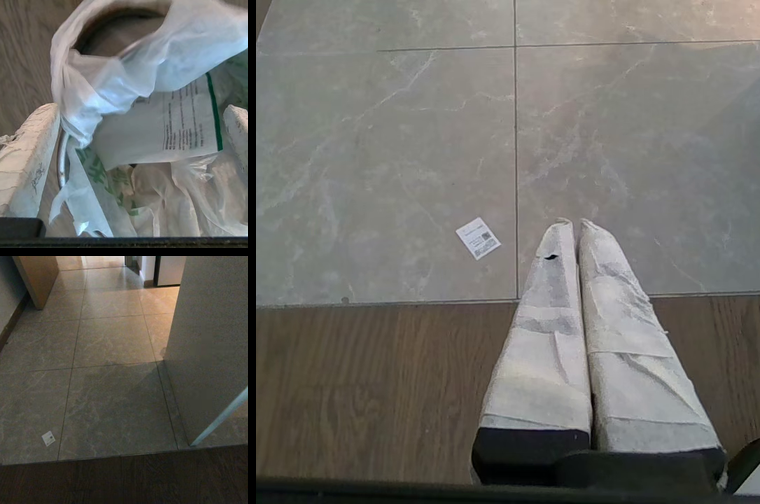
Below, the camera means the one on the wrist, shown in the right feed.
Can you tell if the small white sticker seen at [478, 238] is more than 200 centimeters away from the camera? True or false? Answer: False
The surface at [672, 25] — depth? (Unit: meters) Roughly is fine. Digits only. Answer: 1.08
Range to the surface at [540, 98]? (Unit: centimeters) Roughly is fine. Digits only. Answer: 99
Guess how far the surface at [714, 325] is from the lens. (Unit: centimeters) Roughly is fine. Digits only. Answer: 73
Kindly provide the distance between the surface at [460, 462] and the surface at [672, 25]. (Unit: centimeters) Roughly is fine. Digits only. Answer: 106
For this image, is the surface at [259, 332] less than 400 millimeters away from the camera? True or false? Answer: False
